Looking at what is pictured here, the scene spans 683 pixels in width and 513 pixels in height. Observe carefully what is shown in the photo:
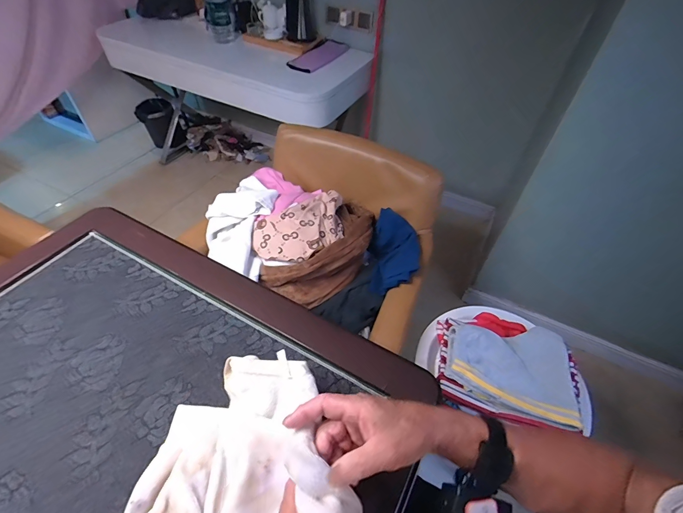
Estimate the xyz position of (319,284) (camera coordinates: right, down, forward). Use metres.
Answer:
(-0.060, 0.077, 0.930)

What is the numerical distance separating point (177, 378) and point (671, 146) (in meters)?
1.014

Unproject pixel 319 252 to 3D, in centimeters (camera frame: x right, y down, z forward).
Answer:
(-6.0, -1.1, 91.9)

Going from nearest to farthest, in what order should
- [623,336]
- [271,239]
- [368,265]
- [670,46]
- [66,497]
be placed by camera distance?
[670,46], [66,497], [271,239], [368,265], [623,336]

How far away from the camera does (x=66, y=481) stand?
50.5 cm

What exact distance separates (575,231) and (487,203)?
1057 millimetres

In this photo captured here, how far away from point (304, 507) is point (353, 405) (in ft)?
0.356

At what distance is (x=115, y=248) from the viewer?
0.806 metres

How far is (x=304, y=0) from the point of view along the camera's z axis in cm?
163.6

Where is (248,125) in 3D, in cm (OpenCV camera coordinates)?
(-70.6, -99.9, 258.4)

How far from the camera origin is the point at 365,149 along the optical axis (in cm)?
105.8

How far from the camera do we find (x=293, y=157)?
1.180 m

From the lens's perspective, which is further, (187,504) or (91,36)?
(91,36)

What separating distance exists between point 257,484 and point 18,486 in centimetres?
36.0

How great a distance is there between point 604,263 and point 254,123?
2341mm

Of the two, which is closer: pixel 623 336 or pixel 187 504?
pixel 187 504

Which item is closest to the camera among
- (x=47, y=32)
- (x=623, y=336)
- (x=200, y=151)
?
(x=623, y=336)

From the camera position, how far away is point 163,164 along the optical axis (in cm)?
235.0

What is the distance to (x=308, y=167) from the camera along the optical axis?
118.5cm

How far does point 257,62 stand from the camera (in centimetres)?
169.2

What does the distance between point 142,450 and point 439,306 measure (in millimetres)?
1381

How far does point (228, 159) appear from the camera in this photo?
243.2 centimetres
